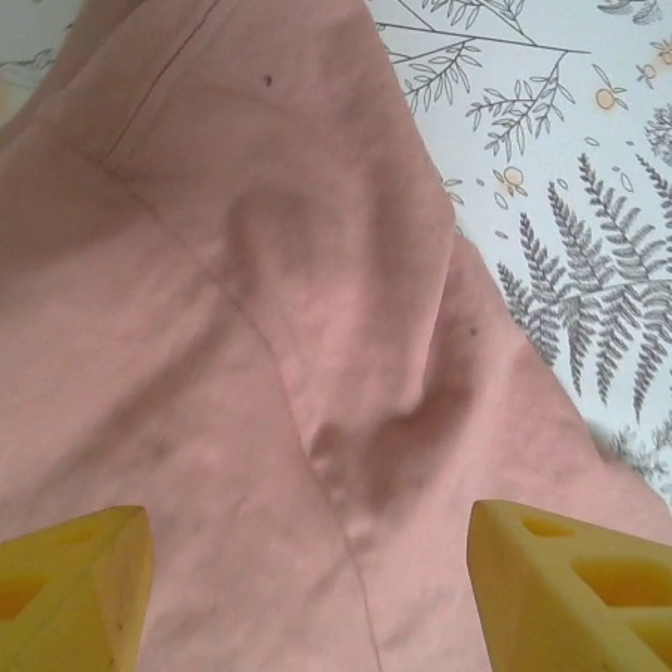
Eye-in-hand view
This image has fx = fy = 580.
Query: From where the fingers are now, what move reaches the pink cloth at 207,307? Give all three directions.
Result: Left 3 cm / up 0 cm / forward 8 cm
